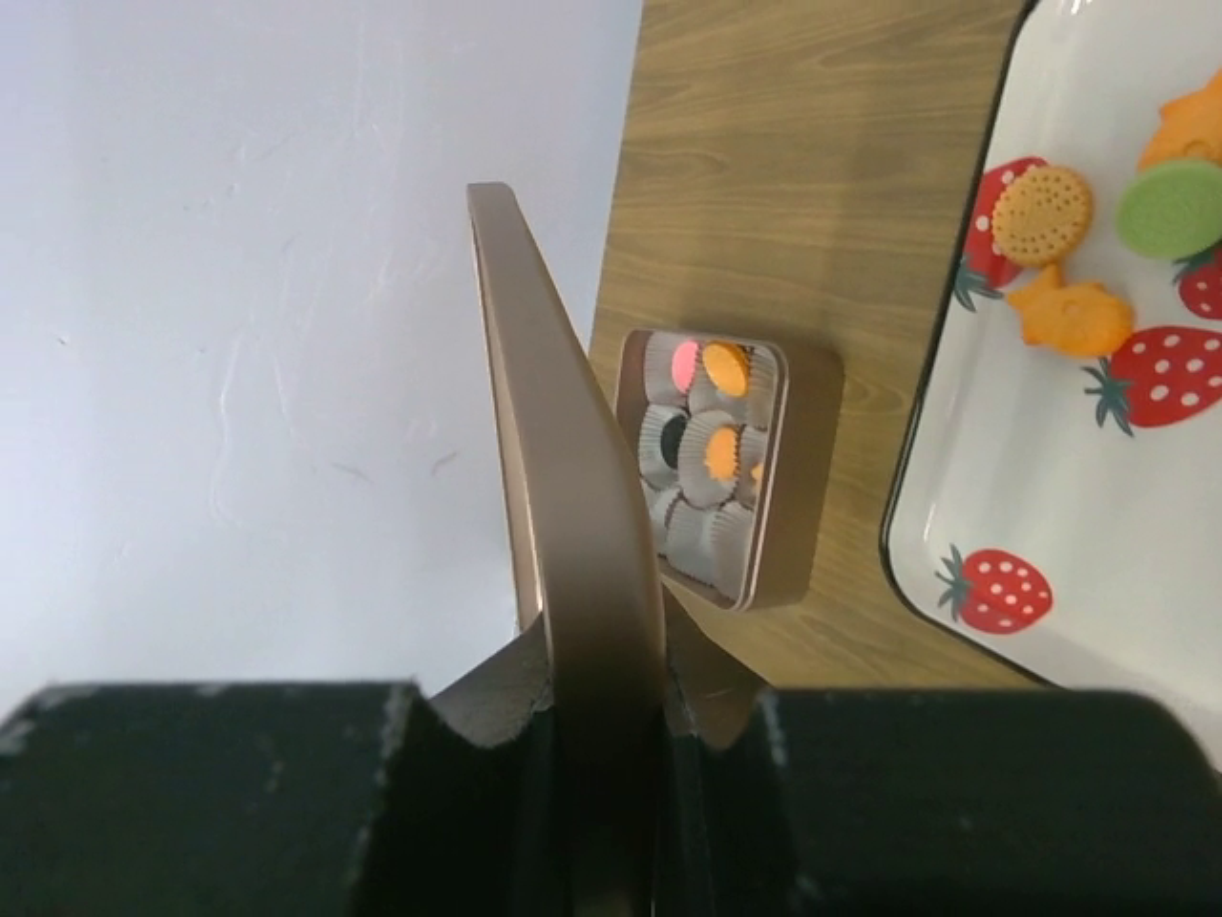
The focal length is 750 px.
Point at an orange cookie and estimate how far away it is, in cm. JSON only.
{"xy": [1045, 209], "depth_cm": 36.5}
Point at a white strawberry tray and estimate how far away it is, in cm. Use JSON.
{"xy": [1054, 524], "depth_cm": 37.7}
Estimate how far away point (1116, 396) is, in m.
0.35
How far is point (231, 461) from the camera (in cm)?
68.4
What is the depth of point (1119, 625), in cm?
35.1
